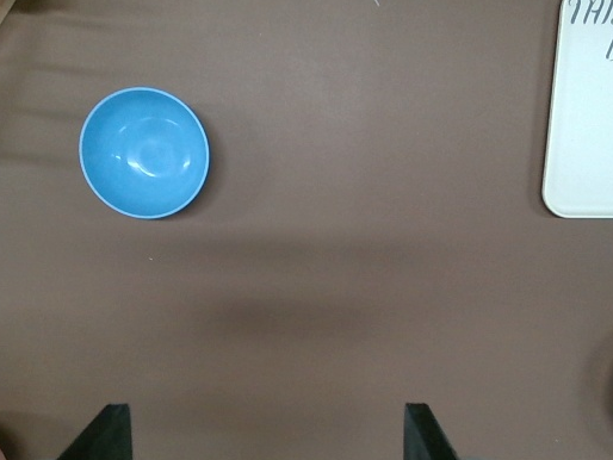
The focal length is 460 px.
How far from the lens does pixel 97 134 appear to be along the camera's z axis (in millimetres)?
482

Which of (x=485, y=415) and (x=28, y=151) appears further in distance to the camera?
(x=485, y=415)

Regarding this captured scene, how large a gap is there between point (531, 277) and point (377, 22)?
0.35 metres

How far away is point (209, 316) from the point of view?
0.56 meters

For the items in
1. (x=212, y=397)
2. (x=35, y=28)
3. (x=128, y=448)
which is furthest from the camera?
(x=212, y=397)

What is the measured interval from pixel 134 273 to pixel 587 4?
59.7cm

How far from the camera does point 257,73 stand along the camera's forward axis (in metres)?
0.51

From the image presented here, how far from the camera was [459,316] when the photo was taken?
569 mm

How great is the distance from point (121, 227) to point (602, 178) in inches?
22.37

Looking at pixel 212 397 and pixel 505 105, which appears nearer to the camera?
pixel 505 105

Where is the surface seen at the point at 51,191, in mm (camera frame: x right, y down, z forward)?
(-295, -45, 527)

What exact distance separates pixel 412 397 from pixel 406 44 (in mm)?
425

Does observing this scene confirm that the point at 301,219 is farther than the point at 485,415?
No

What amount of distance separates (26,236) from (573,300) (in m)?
0.67

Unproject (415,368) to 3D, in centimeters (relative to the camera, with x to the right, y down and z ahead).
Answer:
(13.7, 17.5, 57.9)

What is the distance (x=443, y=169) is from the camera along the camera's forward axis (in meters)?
0.54

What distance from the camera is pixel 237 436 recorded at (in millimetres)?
586

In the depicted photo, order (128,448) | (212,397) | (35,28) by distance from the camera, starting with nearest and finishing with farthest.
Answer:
(128,448) < (35,28) < (212,397)

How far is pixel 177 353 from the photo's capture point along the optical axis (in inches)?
22.22

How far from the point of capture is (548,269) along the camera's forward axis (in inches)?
22.18

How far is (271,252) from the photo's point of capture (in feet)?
1.80

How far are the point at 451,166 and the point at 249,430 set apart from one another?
0.41 meters

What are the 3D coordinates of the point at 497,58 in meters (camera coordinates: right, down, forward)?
(0.214, -0.191, 0.521)
